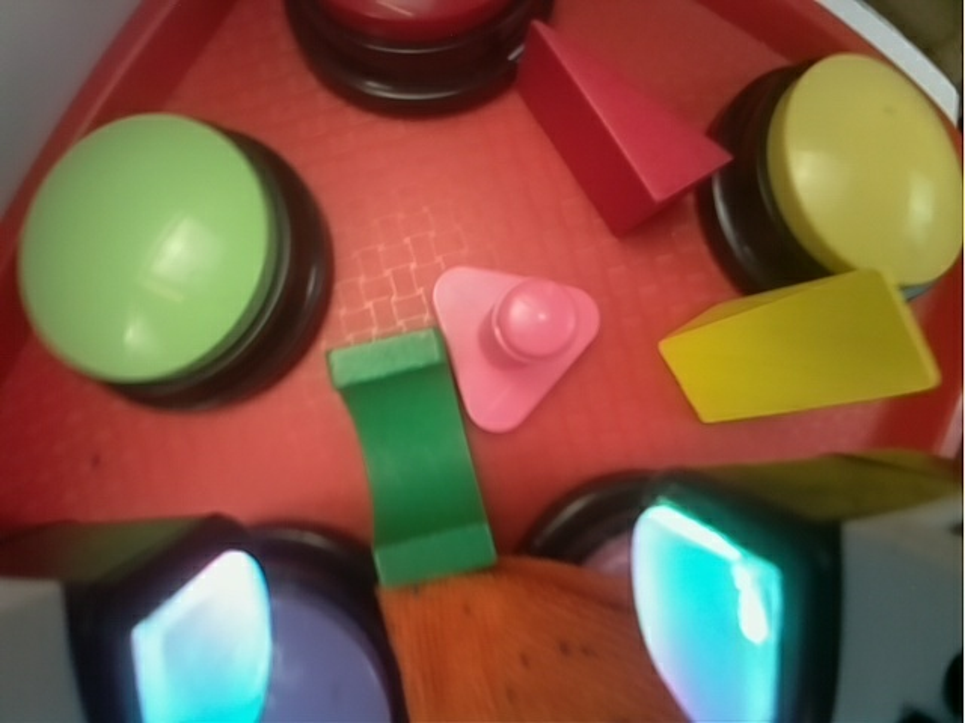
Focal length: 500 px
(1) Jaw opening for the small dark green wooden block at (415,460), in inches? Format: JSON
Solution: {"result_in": 1.2}
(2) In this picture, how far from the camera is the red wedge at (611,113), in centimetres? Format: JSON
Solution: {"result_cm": 12.9}
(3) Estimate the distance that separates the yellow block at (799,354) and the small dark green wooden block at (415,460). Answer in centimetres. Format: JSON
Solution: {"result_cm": 10.3}
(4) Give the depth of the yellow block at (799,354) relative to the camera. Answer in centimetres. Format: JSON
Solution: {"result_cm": 12.0}
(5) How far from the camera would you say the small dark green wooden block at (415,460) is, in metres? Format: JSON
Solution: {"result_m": 0.139}
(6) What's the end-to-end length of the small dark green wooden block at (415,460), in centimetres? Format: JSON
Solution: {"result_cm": 6.2}
